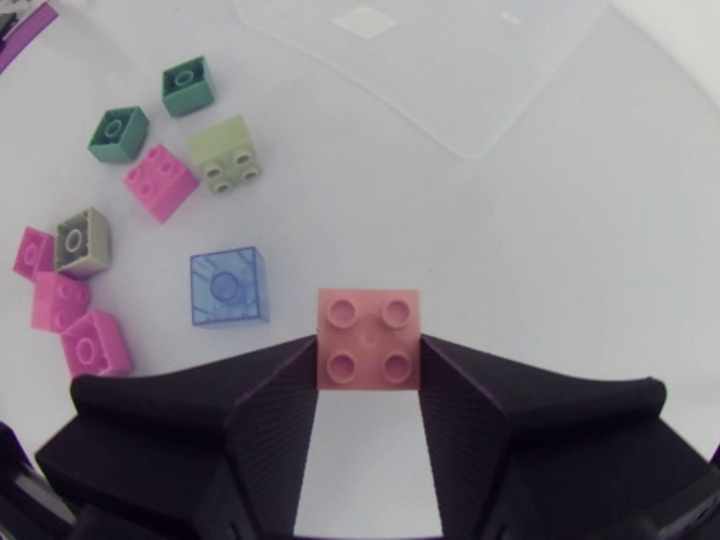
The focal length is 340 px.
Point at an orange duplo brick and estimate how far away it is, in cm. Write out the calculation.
Location: (368, 333)
Edges: (369, 290), (369, 389)
Size in the image = 389 - 290 = 99 px
True size ≈ 3.0 cm
Distance = focal length * true size / size in the image = 340 * 3.0 / 99 = 10.3 cm
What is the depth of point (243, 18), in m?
0.224
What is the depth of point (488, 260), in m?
0.171
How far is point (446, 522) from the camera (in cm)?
6.4
